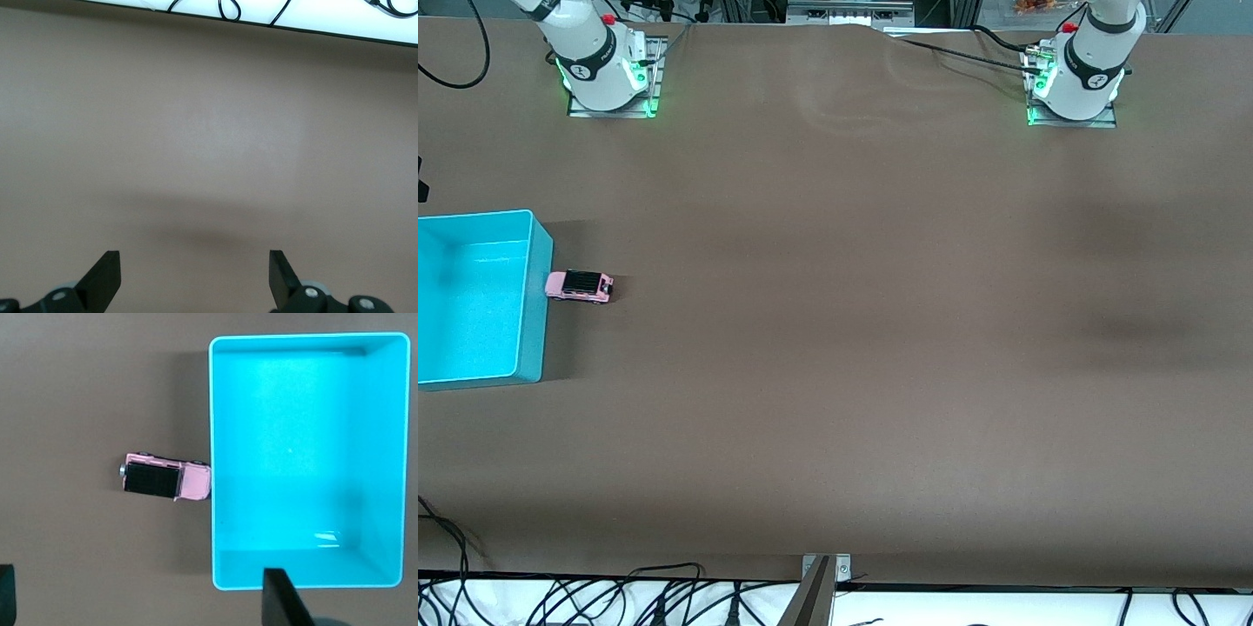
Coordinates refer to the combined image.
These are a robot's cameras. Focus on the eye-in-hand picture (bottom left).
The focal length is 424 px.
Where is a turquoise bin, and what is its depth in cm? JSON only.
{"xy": [311, 453], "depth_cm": 62.0}
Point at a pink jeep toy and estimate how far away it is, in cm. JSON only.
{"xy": [163, 480], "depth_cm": 58.1}
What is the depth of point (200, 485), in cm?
59.7
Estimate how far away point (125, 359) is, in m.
0.61
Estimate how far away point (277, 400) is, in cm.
61.4
